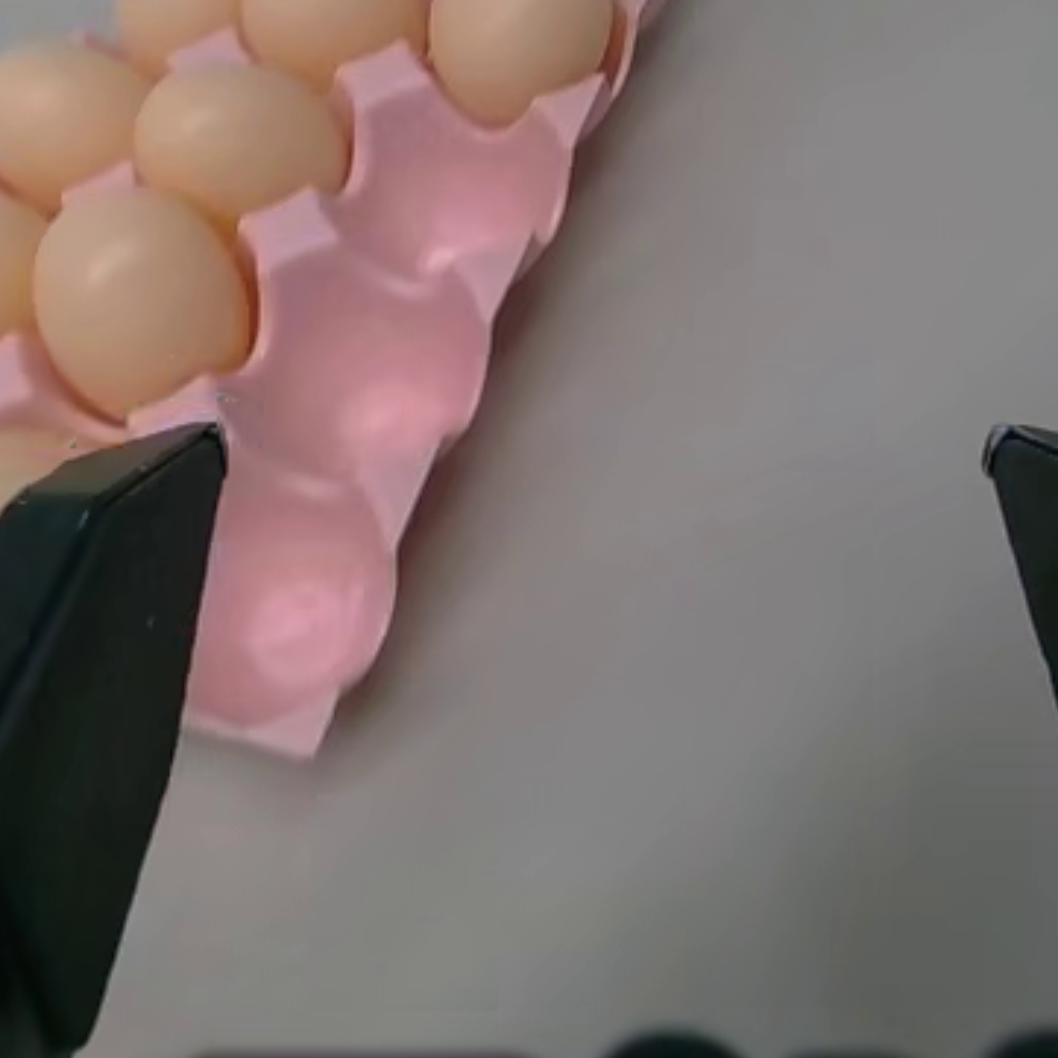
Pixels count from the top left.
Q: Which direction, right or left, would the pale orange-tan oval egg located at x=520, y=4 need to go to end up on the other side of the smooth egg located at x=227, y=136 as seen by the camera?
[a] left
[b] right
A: [a]
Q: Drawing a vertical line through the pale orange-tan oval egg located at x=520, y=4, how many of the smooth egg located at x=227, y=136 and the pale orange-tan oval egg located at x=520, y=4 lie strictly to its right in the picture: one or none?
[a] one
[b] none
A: [b]
